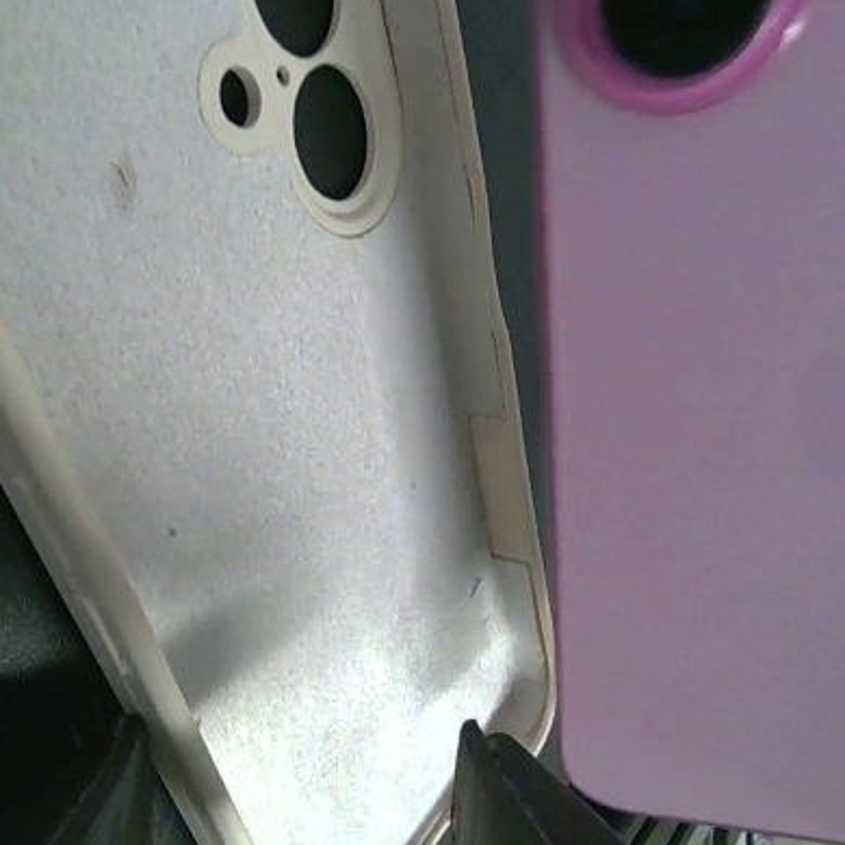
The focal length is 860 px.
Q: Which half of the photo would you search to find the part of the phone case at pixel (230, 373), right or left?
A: left
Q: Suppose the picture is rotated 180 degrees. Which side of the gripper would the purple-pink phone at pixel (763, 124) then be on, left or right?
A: left
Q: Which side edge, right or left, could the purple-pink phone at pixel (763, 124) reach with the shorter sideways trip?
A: right
